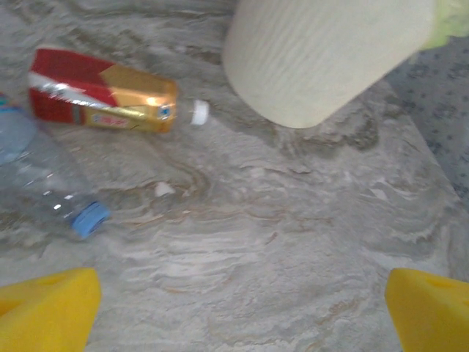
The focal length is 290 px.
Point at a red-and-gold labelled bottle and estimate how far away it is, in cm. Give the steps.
Position in the image: (103, 99)
Opposite edges: (113, 128), (122, 65)
Apparent size = √((122 − 113)² + (128 − 65)²) = 64 px
Physical size ≈ 6.7 cm
Distance = focal length × physical size ÷ apparent size = 290 × 6.7 ÷ 64 = 30.4 cm
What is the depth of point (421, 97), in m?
0.69
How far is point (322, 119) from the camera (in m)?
0.47
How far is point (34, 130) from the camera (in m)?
0.26
